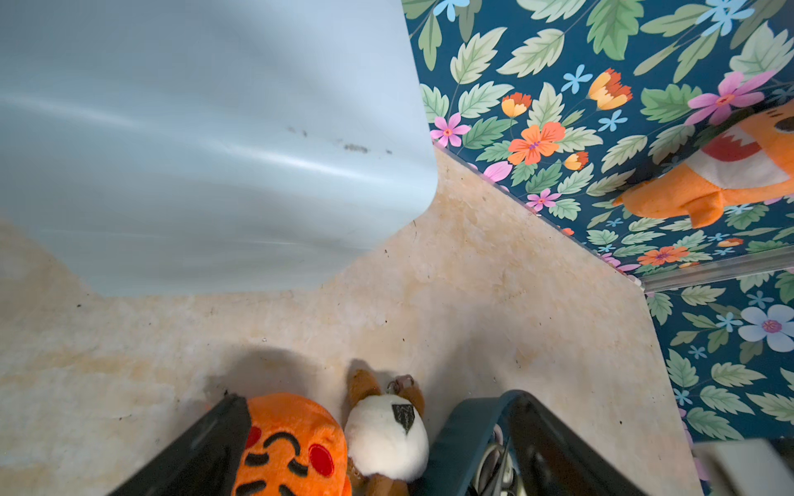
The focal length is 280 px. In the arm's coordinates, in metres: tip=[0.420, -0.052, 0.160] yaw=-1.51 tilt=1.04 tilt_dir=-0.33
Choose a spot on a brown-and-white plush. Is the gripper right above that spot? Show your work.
Brown-and-white plush: at (384, 429)
Where the gripper would land: (296, 402)
Gap right in the picture ≈ 0.069 m
Gap up in the picture ≈ -0.018 m
Picture right, in the arm's axes = (cos(yaw), sin(yaw)) = (cos(-1.51), sin(-1.51)) = (0.061, -0.998)
Picture up, in the arm's axes = (-sin(yaw), cos(yaw)) = (0.998, 0.061)
Move = gap right · picture right + gap up · picture up = 0.069 · (0.061, -0.998) + (-0.018) · (0.998, 0.061) = (-0.014, -0.070) m
Goal = tip + move = (0.420, -0.052) + (-0.014, -0.070) = (0.406, -0.122) m
Length of the move = √((-0.014)² + (-0.070)²) = 0.071 m
Lined up (within 0.02 m)? 0.071 ≥ 0.02, so no
